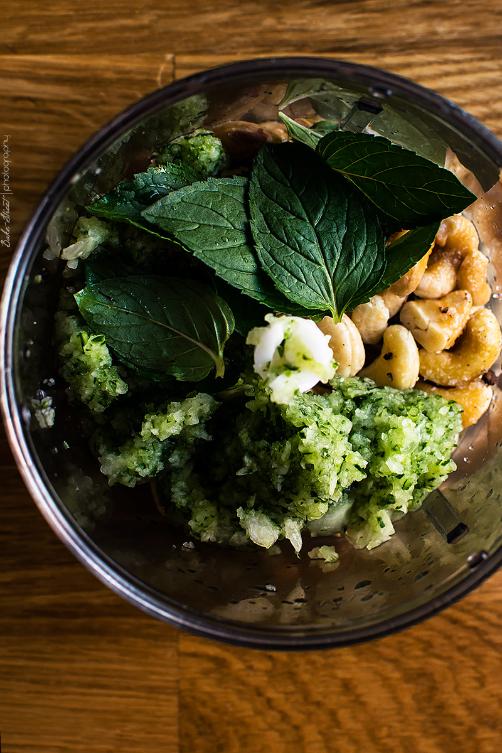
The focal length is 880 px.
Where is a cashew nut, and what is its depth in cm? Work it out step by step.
Location: (448, 257)
Edge pixels: (430, 297), (466, 218)
Span in pixels = √((466 − 430)² + (297 − 218)²) = 87 px
True span ≈ 2.5 cm
Distance from the camera = focal length × true span ÷ span in pixels = 880 × 2.5 ÷ 87 = 25.3 cm
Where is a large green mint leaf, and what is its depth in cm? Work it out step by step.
Location: (314, 231)
Edge pixels: (264, 145), (356, 305)
Span in pixels = √((356 − 264)² + (305 − 145)²) = 185 px
True span ≈ 4.6 cm
Distance from the camera = focal length × true span ÷ span in pixels = 880 × 4.6 ÷ 185 = 21.9 cm
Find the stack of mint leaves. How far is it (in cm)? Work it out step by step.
Location: (268, 243)
Edge pixels: (84, 315), (448, 170)
Span in pixels = √((448 − 84)² + (315 − 170)²) = 392 px
True span ≈ 9.7 cm
Distance from the camera = focal length × true span ÷ span in pixels = 880 × 9.7 ÷ 392 = 21.8 cm
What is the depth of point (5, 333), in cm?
20.7
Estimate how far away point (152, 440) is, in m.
0.22
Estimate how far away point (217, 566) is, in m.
0.23
